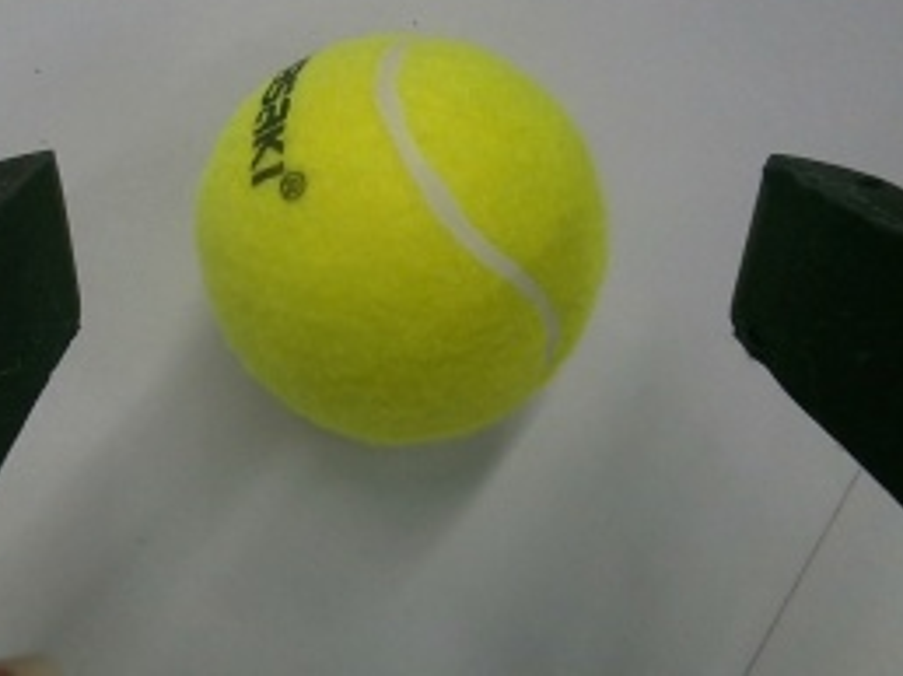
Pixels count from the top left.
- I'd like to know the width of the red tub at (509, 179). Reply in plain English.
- This photo doesn't show any red tub.
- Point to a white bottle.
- I don't see the white bottle anywhere in the frame.
